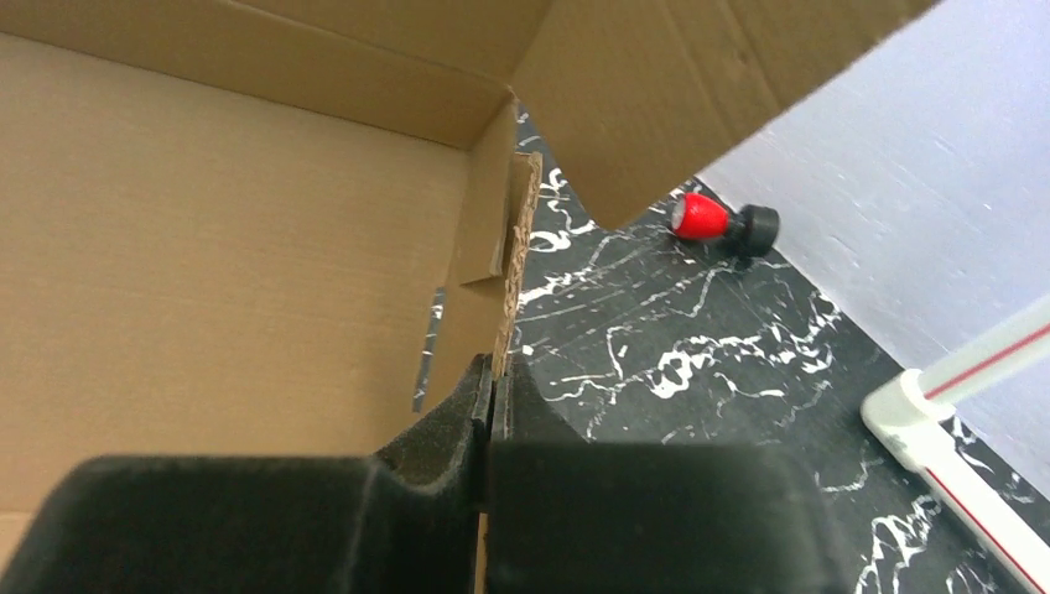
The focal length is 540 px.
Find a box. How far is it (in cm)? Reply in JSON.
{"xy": [264, 176], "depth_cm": 19.3}
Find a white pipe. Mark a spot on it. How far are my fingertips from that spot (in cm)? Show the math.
Where the fingertips would meet: pixel (497, 366), depth ≈ 14.9 cm
White pipe: pixel (1012, 345), depth ≈ 27.8 cm
Ahead = object depth − fingertip depth = 27.8 − 14.9 = 12.9 cm
Right of the fingertips ≈ 26.3 cm
Down from the fingertips ≈ 0.5 cm
Total distance = √(ahead² + right² + down²) = √(12.9² + 26.3² + 0.5²) = 29.3 cm
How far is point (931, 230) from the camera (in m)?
0.371
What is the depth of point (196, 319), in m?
0.187
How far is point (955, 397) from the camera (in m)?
0.313
